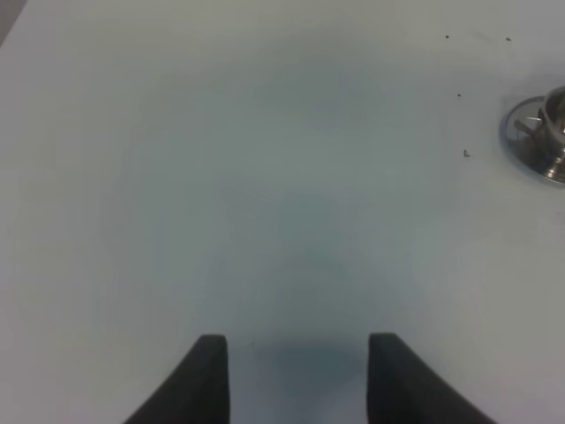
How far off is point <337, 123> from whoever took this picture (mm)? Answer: 501 mm
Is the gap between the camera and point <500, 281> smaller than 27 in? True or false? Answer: true
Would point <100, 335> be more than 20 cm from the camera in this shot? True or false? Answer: true
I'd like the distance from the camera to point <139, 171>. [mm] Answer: 479 mm
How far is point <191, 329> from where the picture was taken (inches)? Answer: 15.8 in
